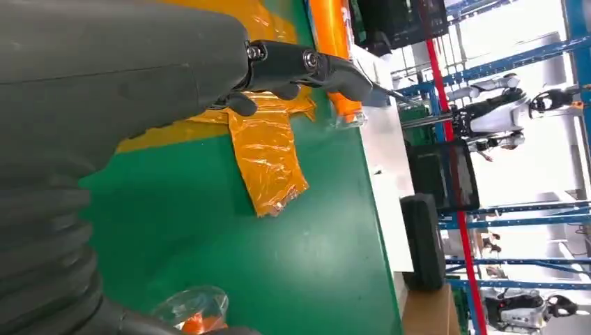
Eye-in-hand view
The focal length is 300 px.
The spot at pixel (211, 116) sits 315 millimetres from the camera.
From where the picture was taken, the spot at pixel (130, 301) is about 213 millimetres away.
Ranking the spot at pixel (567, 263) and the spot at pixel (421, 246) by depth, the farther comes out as the spot at pixel (567, 263).
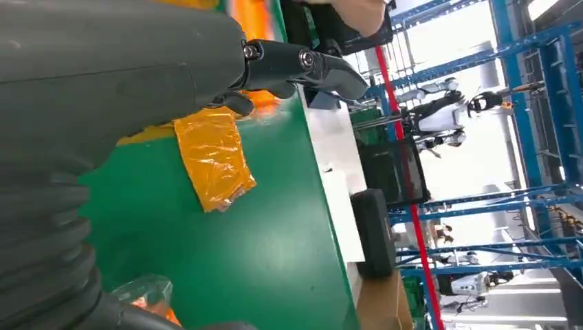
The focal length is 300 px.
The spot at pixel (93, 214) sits 249 millimetres from the camera.
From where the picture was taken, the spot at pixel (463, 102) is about 2656 millimetres away.
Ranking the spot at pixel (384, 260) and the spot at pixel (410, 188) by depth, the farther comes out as the spot at pixel (410, 188).
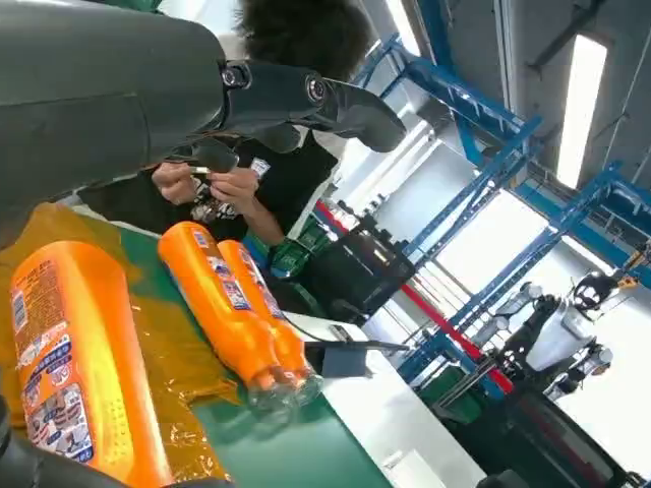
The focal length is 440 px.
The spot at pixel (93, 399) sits 260 millimetres from the camera.
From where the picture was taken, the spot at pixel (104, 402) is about 260 millimetres away.
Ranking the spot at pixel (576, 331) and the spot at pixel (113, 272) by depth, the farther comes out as the spot at pixel (576, 331).
